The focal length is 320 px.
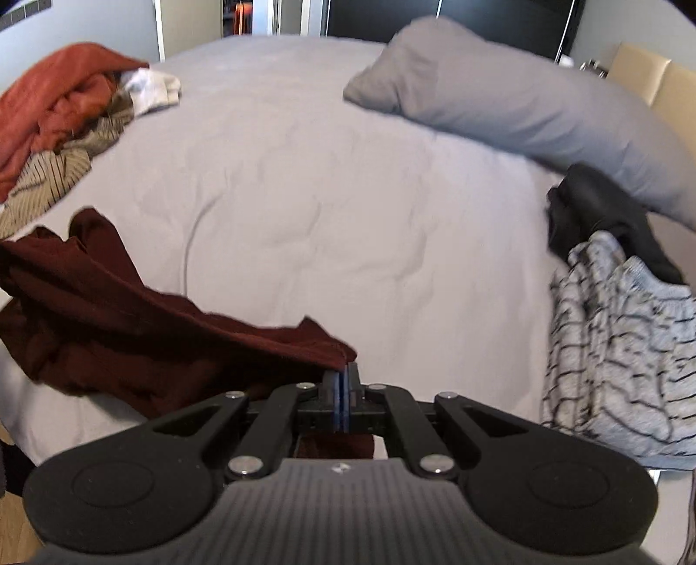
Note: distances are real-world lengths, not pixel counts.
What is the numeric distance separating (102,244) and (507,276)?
0.47 metres

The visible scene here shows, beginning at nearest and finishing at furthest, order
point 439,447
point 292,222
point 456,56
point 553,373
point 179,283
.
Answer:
point 439,447, point 553,373, point 179,283, point 292,222, point 456,56

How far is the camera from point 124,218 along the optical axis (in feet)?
1.16

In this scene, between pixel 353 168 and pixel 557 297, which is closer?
pixel 557 297

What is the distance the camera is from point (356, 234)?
37.2 cm

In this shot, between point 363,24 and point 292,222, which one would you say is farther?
point 363,24

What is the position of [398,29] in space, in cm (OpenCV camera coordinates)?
(40.4, -190.0, 175.2)

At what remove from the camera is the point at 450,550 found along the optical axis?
0.114 ft

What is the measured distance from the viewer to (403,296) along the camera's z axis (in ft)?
1.07

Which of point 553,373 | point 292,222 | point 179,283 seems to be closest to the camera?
point 553,373

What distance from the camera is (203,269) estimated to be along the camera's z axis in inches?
12.60

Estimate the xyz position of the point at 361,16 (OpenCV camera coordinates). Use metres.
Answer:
(0.137, -2.019, 1.730)

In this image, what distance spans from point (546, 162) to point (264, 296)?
0.66 meters

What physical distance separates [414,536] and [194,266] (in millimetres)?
336

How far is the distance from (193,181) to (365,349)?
332 mm

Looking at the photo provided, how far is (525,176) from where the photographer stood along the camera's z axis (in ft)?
1.72

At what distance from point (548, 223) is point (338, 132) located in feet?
1.28

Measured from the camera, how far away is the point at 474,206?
0.44 metres

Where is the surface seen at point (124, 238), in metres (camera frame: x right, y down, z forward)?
(-0.270, -0.069, 0.336)

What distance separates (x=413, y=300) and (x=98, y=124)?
65.0 centimetres

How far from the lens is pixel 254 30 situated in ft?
8.89

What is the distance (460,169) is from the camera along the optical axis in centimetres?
49.7

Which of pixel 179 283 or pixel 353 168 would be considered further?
pixel 353 168
